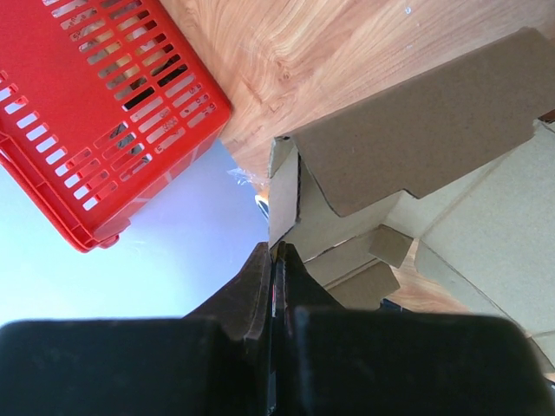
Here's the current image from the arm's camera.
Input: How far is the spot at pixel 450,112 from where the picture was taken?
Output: 10.3 centimetres
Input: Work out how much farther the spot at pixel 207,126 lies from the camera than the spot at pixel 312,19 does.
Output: 24.2 centimetres
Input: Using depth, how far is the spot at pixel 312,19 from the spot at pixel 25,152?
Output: 32.6 centimetres
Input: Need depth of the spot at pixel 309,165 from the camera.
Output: 10.1 centimetres
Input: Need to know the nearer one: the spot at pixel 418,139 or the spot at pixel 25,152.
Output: the spot at pixel 418,139
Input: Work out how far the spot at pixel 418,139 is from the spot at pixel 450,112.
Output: 1.3 centimetres
